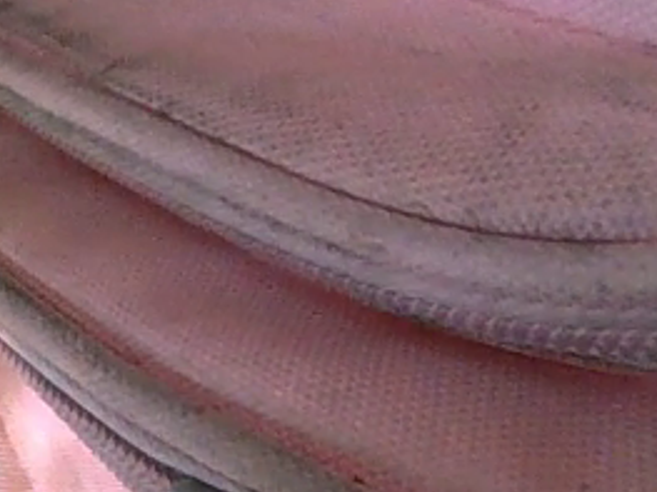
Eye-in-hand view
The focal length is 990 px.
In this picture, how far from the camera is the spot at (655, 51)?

9.2 cm

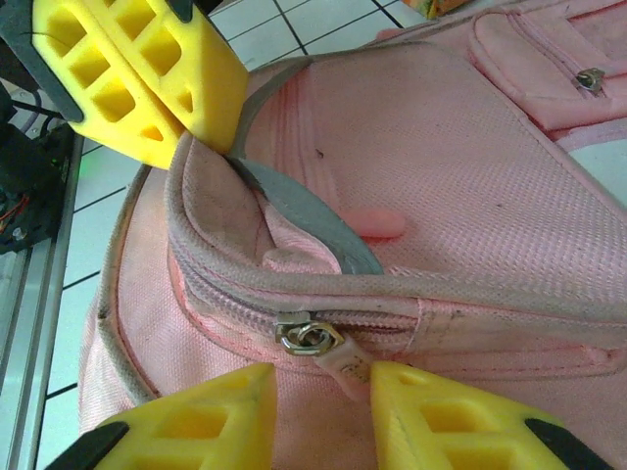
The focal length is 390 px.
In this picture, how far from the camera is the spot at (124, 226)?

13.9 cm

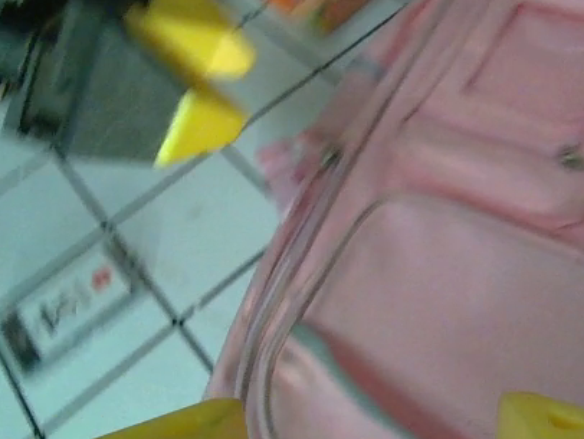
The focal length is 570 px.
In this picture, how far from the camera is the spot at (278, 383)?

25.7 cm

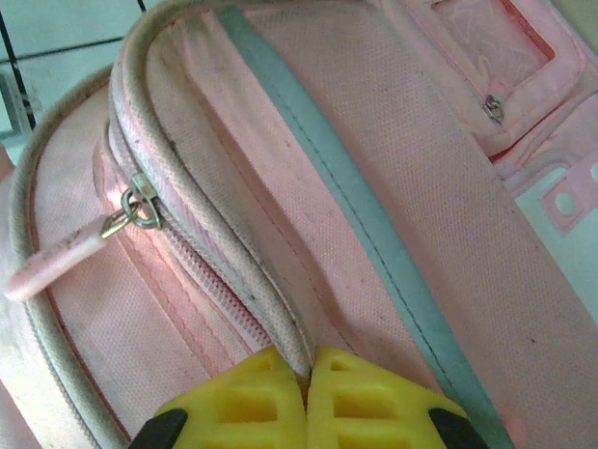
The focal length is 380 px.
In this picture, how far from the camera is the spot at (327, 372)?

7.6 cm

